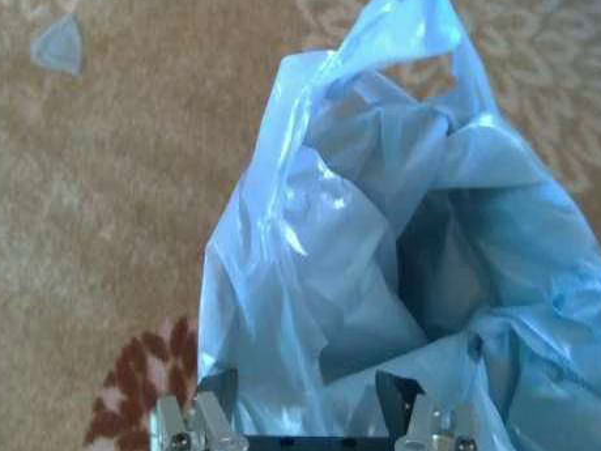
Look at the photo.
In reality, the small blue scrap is 0.059 metres wide.
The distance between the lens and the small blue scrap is 0.493 metres.
